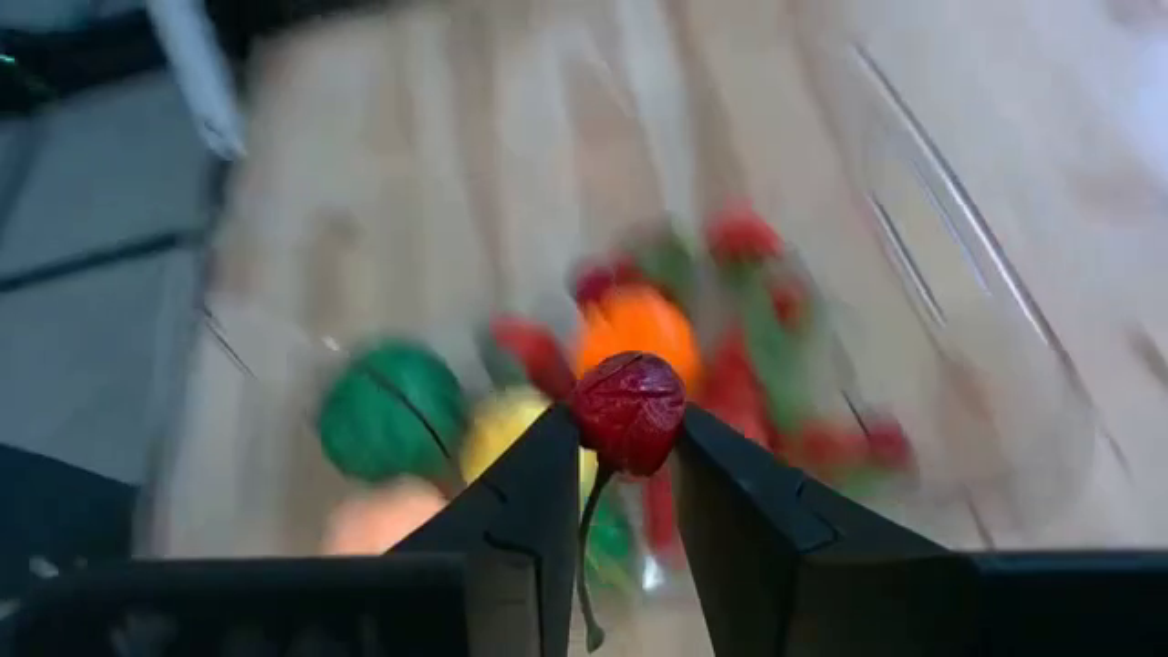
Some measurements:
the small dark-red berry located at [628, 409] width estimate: 1.9 centimeters
